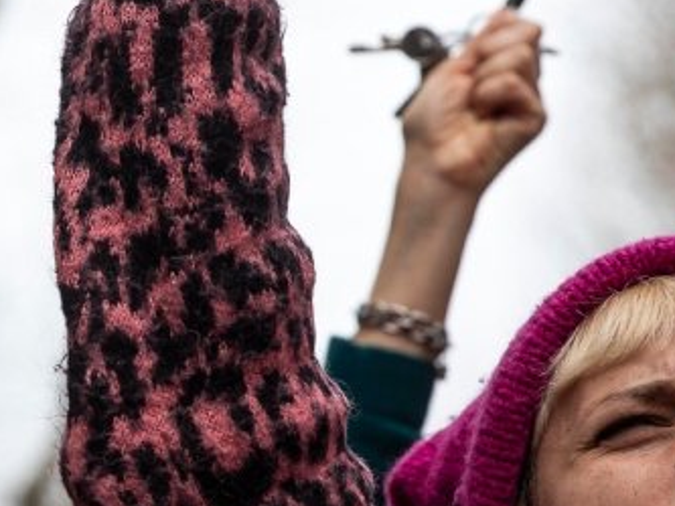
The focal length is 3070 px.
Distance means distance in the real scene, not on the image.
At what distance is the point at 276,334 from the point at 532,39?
1.40 m

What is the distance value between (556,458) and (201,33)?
538 mm

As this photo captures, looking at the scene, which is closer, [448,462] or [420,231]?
[448,462]

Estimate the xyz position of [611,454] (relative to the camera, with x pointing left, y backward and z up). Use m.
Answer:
(-0.23, -2.68, -0.17)

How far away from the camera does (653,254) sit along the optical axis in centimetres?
288

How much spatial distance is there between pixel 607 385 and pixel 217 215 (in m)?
0.50

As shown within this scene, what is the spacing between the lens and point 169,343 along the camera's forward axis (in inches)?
92.8

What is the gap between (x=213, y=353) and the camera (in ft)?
7.73

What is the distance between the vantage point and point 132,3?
2471mm

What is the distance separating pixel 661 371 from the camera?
8.93 feet

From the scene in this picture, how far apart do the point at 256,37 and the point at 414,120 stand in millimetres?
1201

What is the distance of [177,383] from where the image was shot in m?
2.35

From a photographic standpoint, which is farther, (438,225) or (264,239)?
(438,225)

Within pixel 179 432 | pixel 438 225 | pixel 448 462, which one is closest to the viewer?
pixel 179 432

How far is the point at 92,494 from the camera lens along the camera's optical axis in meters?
2.33

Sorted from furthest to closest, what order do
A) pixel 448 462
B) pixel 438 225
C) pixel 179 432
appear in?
pixel 438 225
pixel 448 462
pixel 179 432

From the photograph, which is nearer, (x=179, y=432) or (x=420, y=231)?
(x=179, y=432)

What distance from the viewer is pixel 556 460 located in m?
2.72

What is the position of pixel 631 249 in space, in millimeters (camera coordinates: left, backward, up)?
(-271, -2886, 3)

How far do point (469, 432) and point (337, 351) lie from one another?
768 millimetres

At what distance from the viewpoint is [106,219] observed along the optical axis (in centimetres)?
240

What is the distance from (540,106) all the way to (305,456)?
4.43ft

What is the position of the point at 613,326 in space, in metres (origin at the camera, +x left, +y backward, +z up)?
(-0.25, -2.80, -0.07)
